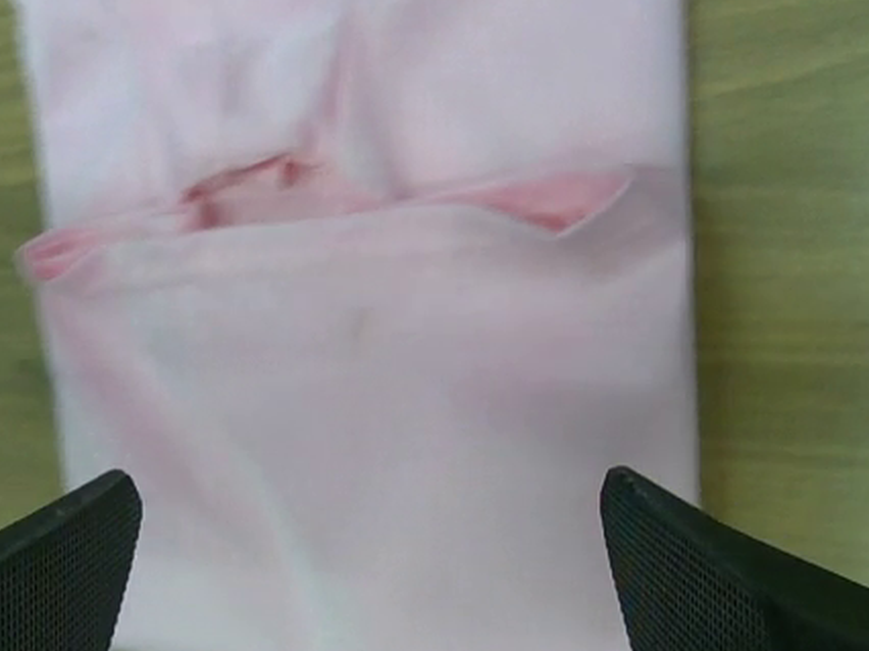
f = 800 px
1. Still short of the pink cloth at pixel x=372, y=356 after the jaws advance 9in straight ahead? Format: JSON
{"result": false}
